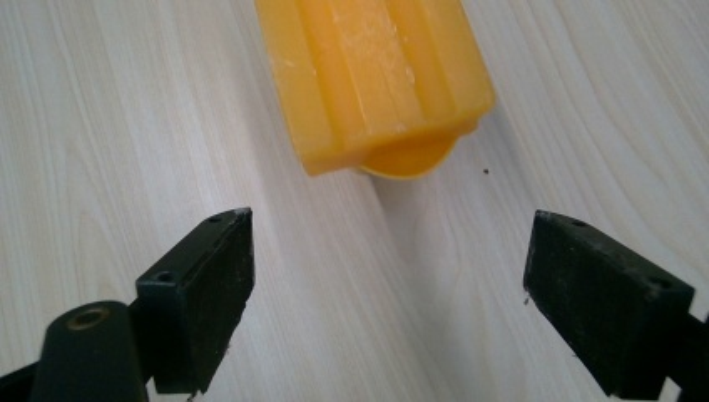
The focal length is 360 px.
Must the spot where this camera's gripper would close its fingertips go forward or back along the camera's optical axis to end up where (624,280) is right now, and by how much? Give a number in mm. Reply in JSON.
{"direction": "back", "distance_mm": 48}

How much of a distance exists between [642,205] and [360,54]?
0.179 m

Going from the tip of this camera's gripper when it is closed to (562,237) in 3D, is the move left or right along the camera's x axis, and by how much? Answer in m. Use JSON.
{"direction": "right", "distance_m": 0.039}

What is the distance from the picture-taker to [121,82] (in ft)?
0.723

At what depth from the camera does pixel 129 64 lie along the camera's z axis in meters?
0.222

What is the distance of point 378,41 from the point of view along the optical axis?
0.123m

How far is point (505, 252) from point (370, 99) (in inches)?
4.85

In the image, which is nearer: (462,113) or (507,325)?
(462,113)

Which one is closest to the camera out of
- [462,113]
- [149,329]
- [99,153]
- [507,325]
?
[149,329]

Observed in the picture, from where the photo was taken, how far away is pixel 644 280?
0.062 m

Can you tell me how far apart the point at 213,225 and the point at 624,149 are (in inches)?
8.59

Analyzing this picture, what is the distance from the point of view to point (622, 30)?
0.687 feet

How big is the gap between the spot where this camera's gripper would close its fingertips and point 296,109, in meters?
0.047

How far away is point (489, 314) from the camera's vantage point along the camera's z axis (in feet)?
0.626

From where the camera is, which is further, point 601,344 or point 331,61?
point 331,61

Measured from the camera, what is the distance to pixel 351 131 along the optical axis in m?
0.119

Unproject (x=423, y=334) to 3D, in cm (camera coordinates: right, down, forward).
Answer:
(3.7, 7.0, 19.1)

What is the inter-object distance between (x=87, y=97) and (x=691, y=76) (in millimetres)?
353

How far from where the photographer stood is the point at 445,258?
7.70 inches

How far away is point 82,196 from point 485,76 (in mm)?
224

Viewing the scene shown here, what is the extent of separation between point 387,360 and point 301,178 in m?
0.108

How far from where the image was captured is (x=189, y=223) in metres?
0.205

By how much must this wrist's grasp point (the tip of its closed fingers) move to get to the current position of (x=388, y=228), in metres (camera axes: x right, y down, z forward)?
(0.010, 0.009, 0.087)

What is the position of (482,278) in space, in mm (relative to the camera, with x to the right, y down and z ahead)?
(68, 42, 193)

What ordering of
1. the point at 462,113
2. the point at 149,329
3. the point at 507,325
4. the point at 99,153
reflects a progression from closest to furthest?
1. the point at 149,329
2. the point at 462,113
3. the point at 507,325
4. the point at 99,153

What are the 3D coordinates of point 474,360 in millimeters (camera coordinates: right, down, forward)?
(62, 83, 188)

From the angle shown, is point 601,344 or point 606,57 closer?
point 601,344
